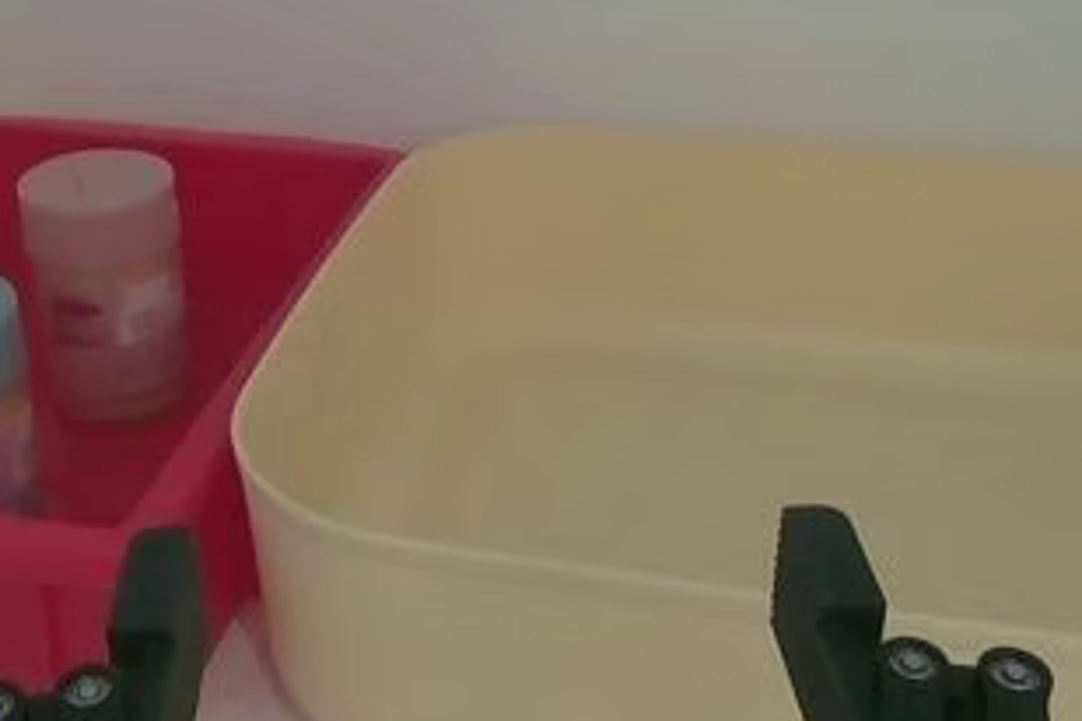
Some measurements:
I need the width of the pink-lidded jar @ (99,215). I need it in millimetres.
Something like 45 mm.
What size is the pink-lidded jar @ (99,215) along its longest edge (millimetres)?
around 87 mm
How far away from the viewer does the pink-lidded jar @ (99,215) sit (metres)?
Estimated at 0.423 m.
